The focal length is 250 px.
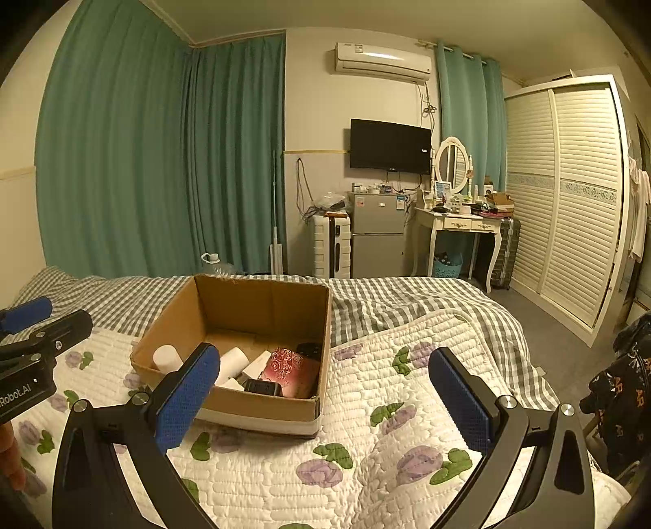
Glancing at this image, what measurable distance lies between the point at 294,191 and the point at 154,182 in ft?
3.83

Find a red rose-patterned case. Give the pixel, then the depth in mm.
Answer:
(291, 368), 311 mm

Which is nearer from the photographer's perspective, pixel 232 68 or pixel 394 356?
pixel 394 356

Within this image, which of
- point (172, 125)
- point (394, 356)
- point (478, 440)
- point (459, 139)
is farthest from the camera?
point (459, 139)

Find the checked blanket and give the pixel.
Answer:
(407, 304)

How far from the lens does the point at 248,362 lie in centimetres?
33.0

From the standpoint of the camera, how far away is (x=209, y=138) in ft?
6.13

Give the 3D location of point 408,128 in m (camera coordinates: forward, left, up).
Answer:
(1.832, -0.731, 1.256)

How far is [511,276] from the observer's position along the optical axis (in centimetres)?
193.0

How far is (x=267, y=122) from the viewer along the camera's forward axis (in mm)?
1870

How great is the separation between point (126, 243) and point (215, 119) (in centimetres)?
138.8

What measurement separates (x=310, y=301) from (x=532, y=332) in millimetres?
1866

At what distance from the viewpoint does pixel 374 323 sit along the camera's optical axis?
0.40 m

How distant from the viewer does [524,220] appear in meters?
1.77

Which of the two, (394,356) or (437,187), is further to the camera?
(437,187)

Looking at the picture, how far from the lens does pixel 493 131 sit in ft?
5.86

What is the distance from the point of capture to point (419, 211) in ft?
6.42

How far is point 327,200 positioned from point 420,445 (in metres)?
1.76

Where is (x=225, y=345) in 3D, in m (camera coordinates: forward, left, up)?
(0.375, 0.160, -0.117)
